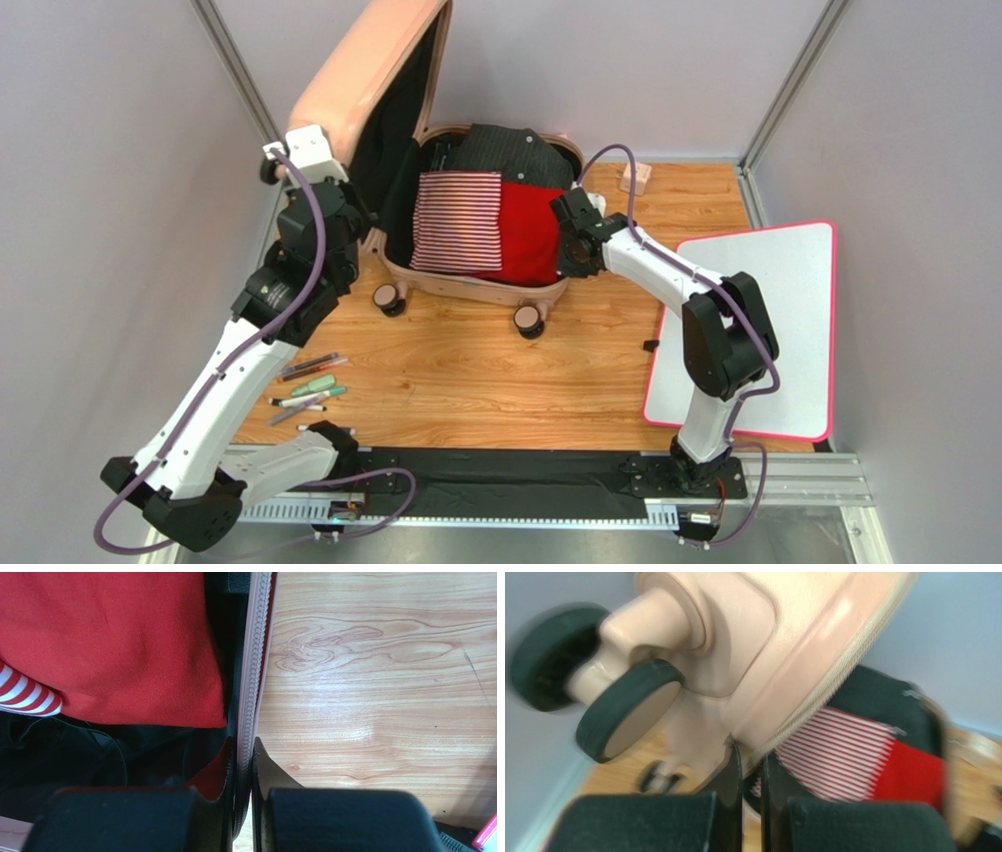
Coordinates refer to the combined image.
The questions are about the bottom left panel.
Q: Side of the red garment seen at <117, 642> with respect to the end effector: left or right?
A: Left.
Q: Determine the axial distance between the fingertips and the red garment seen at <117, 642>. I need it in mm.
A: Around 34 millimeters.
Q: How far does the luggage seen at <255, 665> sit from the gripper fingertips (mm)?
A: Around 67 millimeters.
